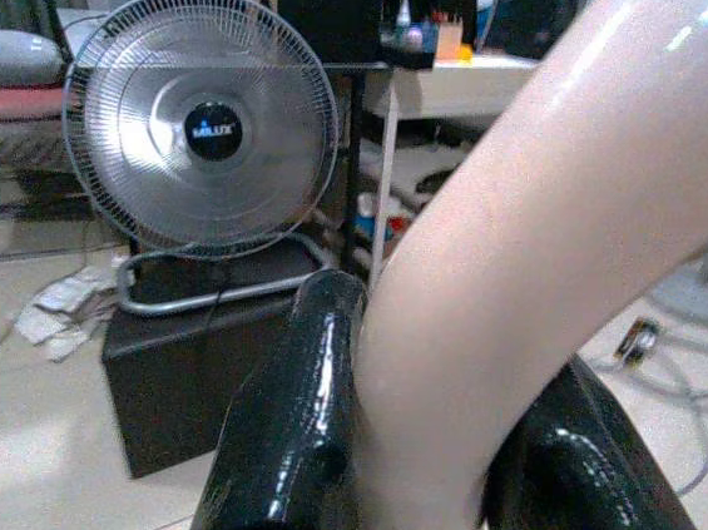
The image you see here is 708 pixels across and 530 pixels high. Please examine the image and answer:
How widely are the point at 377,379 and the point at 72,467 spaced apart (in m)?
1.11

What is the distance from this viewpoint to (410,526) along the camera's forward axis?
2.79 inches

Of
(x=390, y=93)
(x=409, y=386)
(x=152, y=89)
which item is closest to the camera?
(x=409, y=386)

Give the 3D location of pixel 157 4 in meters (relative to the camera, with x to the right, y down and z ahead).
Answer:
(-0.316, -0.419, 0.804)

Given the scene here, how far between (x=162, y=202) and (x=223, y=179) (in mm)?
108

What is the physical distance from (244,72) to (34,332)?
880mm

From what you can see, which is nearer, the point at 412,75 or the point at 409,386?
the point at 409,386

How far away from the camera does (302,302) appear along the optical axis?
0.07 meters

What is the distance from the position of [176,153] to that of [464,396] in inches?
33.74

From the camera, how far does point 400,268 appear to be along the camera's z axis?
61mm

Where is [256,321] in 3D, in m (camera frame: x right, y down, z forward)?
(-0.176, 0.100, 0.920)

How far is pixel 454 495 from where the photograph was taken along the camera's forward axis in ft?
0.22

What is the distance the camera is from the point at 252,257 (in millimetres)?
1033

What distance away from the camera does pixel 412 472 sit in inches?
2.59

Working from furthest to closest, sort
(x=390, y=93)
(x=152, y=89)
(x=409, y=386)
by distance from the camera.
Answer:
(x=390, y=93) > (x=152, y=89) > (x=409, y=386)

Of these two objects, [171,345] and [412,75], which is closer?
[171,345]

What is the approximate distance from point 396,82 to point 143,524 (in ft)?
3.44

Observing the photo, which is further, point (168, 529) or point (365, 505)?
point (168, 529)

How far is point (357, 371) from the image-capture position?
0.214 feet

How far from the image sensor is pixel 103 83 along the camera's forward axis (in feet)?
2.61

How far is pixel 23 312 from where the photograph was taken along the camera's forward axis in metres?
1.32

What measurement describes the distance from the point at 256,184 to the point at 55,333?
0.74 metres

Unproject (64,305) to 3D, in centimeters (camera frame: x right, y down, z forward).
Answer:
(-70.9, 9.8, 125.6)
